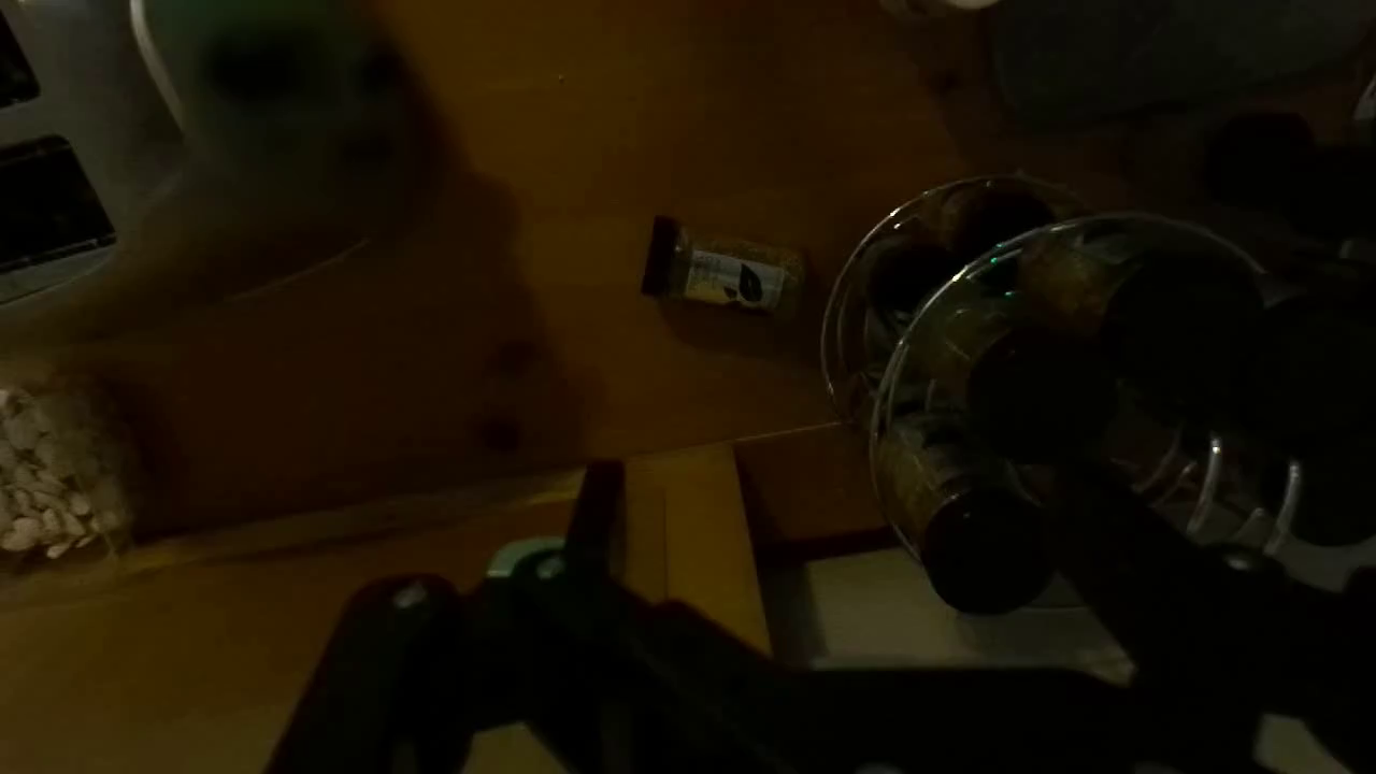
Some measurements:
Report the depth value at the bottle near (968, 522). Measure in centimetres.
27.9 centimetres
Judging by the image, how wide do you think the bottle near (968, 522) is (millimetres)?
39 millimetres
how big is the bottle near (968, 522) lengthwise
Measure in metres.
0.087 metres
